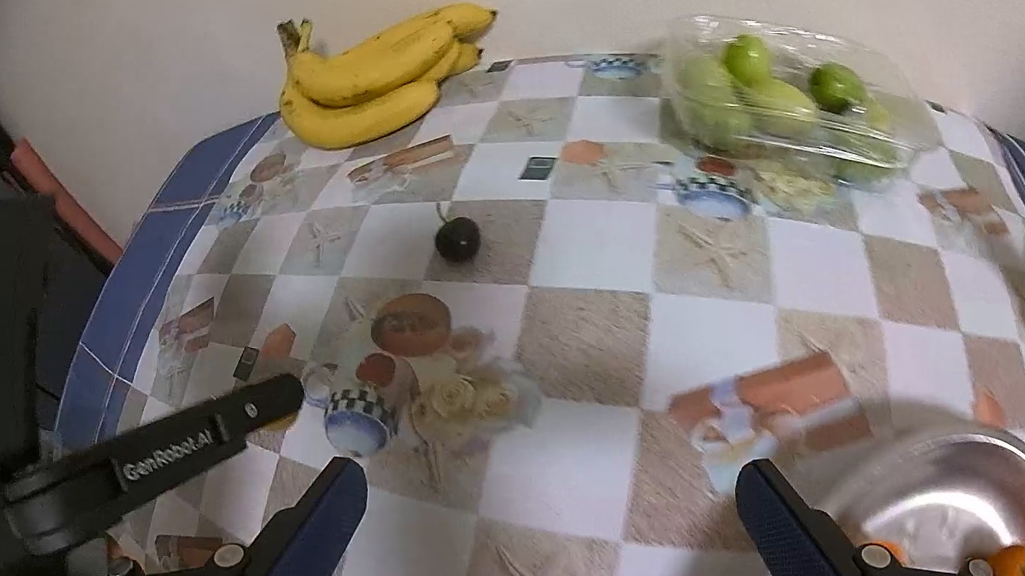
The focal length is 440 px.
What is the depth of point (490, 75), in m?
0.36
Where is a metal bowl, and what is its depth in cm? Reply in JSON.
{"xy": [900, 502], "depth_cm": 14.7}
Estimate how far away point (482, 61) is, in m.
0.38
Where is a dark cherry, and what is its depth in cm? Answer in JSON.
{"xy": [459, 238], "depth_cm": 24.5}
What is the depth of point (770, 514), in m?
0.09
